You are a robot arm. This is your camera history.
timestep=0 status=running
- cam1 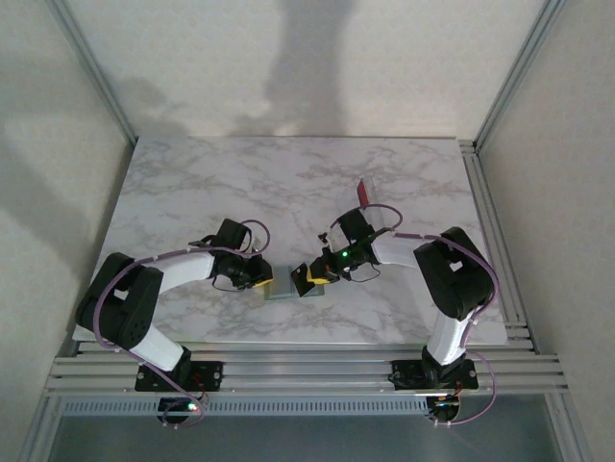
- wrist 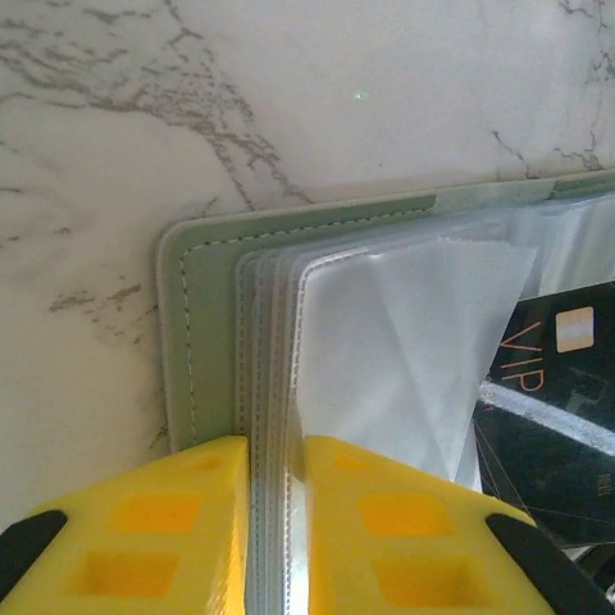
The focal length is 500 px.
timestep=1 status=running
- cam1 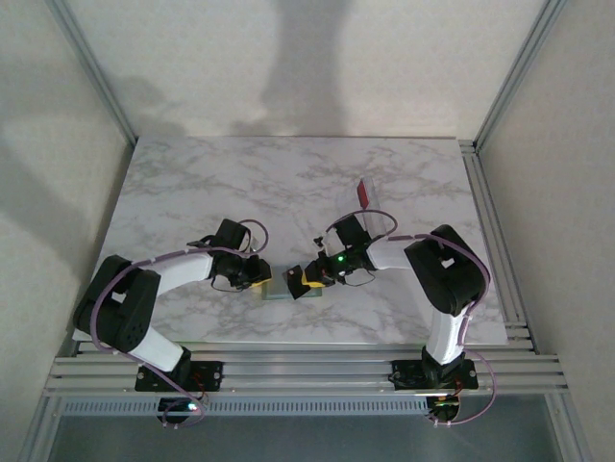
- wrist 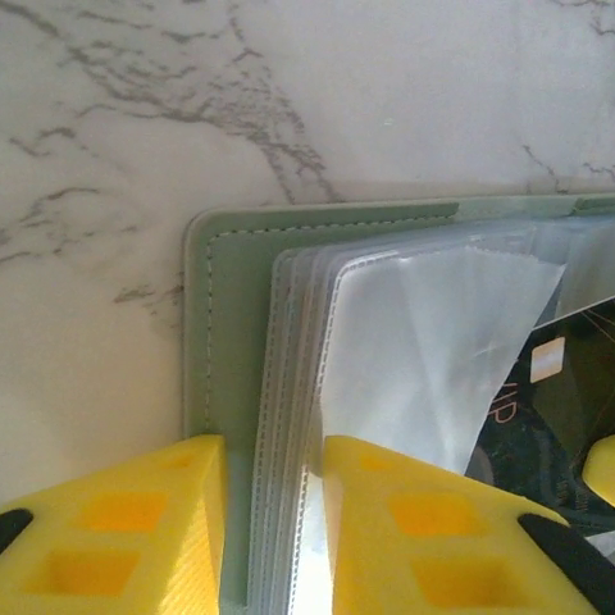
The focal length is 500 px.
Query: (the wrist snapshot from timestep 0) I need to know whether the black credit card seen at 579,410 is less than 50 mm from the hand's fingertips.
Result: No.
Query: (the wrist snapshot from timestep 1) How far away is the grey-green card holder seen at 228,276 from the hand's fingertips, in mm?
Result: 37 mm.
